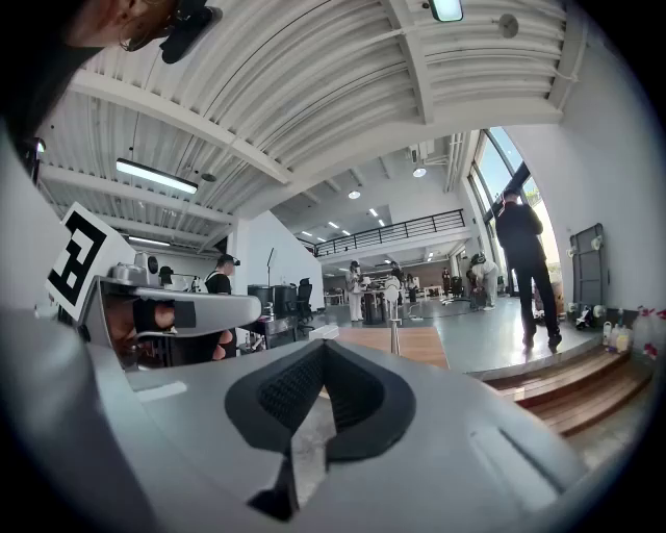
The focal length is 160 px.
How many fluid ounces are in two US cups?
Two US cups hold 16 US fluid ounces.
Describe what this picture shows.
A fisheye view past a gripper's dark fingers shows a large, bright indoor space with a white ribbed ceiling, several people, tall windows and wooden steps on the right.
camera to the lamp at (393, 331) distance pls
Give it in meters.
0.67 m.
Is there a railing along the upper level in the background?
Yes, there is.
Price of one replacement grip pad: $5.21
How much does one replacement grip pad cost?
One replacement grip pad costs $5.21.
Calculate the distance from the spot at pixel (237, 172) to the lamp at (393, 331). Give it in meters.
2.72 m.
